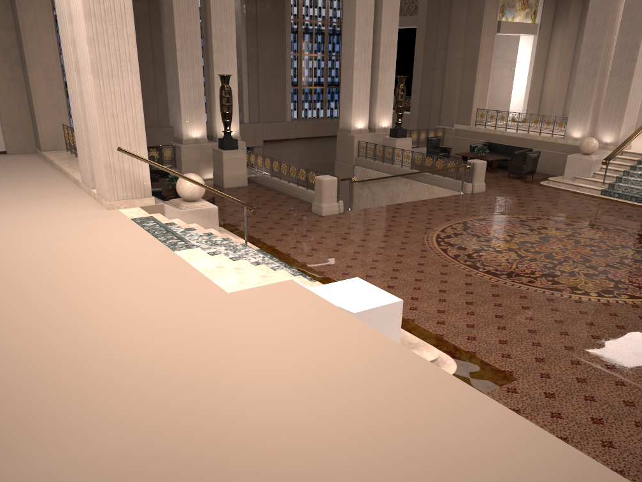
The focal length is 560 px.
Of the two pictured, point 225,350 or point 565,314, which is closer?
point 225,350

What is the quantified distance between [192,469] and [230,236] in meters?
6.99

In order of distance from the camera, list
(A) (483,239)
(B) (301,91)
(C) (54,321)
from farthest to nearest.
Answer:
(B) (301,91) > (A) (483,239) > (C) (54,321)

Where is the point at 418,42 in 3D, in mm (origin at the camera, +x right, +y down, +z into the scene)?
(3772, -7639, 22821)

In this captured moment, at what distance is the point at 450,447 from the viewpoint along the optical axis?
3.38 m

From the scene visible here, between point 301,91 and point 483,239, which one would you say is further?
point 301,91

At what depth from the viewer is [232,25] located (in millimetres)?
15978

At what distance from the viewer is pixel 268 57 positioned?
78.9ft

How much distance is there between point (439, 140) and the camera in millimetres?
20069

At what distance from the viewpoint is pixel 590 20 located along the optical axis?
16768 mm

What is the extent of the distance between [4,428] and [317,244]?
7.48m

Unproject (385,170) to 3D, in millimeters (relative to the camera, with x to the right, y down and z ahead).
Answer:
(1996, -2169, 17867)

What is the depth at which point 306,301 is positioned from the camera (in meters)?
5.56

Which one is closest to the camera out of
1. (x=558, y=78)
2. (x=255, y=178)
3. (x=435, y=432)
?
(x=435, y=432)

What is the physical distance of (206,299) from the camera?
5569 mm

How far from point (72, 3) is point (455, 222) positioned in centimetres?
811

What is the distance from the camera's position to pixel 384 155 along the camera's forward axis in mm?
18719

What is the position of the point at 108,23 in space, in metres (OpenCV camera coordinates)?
(-2.98, -3.03, 8.29)

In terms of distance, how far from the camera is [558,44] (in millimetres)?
23024

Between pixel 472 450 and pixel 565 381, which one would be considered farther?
pixel 565 381

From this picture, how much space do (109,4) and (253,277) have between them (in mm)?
4592

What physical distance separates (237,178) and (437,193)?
219 inches

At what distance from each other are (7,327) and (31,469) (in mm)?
2137
